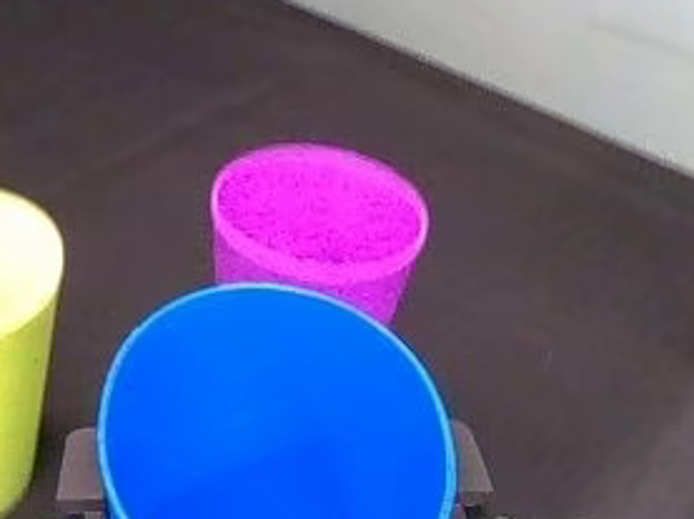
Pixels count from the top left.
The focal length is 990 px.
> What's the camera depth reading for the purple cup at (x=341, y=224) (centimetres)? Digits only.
32.7
